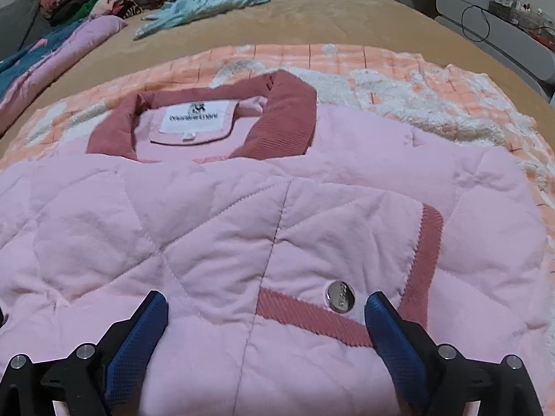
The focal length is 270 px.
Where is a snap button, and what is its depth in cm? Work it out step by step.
Location: (340, 297)
Edge pixels: (334, 281), (345, 313)
Size in pixels = √((345 − 334)² + (313 − 281)²) = 34 px
Actual size ≈ 1.3 cm
Depth = focal length × actual size / size in pixels = 270 × 1.3 / 34 = 10.3 cm
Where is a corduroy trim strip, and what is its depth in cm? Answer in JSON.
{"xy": [313, 318], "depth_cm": 9.2}
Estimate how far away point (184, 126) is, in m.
0.241
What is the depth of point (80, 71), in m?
0.577
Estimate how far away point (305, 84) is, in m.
0.231
